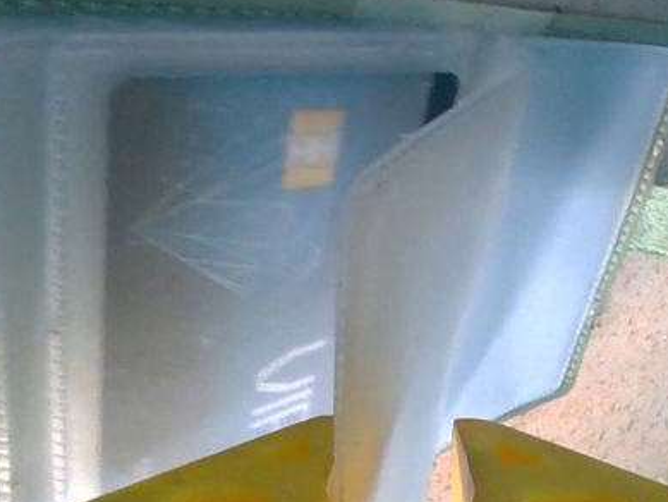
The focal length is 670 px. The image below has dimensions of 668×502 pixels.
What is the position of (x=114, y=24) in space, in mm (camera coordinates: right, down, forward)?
(-24, -24, 73)

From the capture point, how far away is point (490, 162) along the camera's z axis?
117mm

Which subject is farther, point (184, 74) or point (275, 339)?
point (275, 339)

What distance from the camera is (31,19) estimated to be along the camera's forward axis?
70mm

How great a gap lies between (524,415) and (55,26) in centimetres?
16.6

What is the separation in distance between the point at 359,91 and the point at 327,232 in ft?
0.068

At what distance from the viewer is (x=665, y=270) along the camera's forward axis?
0.213 meters

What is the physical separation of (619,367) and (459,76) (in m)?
0.165

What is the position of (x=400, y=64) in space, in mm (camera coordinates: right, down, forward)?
(10, -26, 93)

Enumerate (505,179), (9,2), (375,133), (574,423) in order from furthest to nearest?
(574,423) → (505,179) → (375,133) → (9,2)

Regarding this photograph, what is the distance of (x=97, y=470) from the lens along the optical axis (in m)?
0.098

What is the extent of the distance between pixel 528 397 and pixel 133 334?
12.4 centimetres

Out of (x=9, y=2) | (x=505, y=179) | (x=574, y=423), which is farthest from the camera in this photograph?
(x=574, y=423)

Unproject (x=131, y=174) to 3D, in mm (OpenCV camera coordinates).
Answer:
(-23, -9, 77)

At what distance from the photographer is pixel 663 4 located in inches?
5.46

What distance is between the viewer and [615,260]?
171 millimetres

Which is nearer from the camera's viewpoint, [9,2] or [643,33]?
[9,2]

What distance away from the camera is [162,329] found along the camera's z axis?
89 mm

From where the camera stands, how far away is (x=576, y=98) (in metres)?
0.128

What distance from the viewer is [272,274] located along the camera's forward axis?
9.4 centimetres

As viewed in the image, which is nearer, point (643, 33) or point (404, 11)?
point (404, 11)

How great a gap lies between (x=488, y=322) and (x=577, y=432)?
112 mm

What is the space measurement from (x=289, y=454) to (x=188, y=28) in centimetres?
5.0
